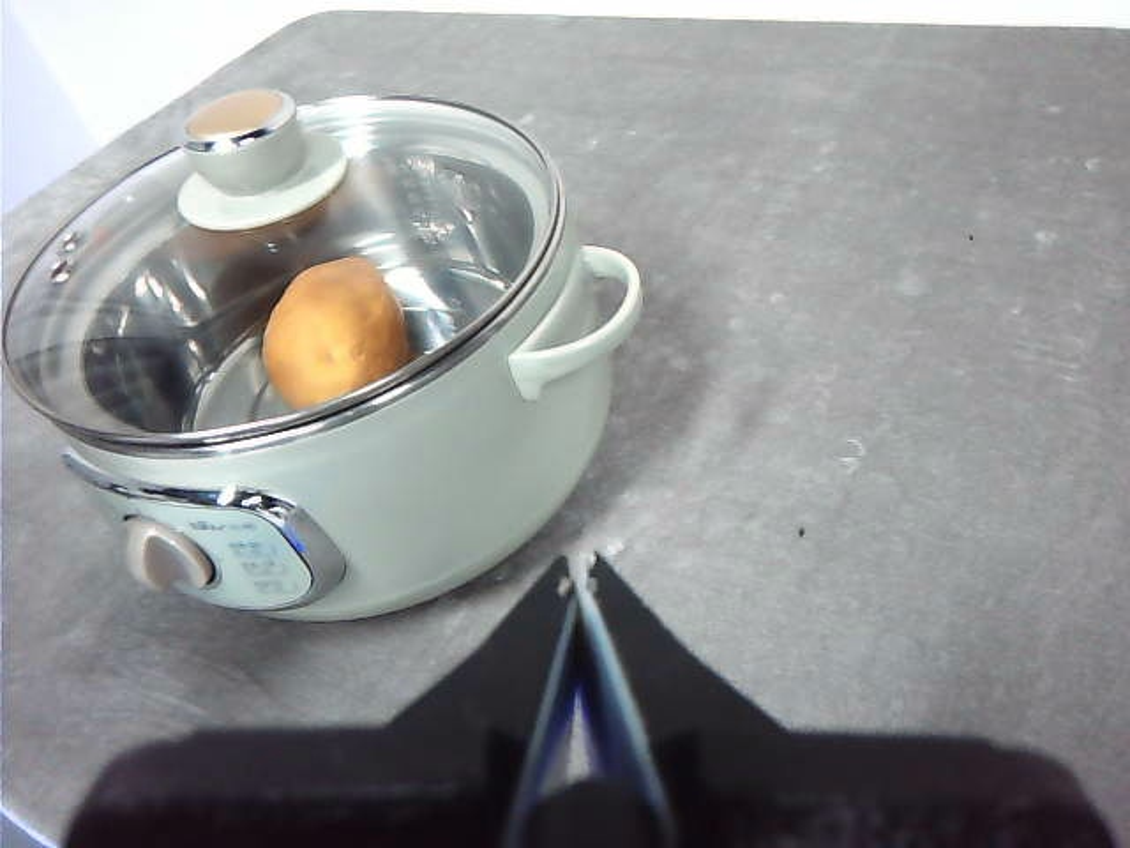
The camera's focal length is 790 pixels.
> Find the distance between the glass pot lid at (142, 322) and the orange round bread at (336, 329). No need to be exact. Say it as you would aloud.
Eleven centimetres
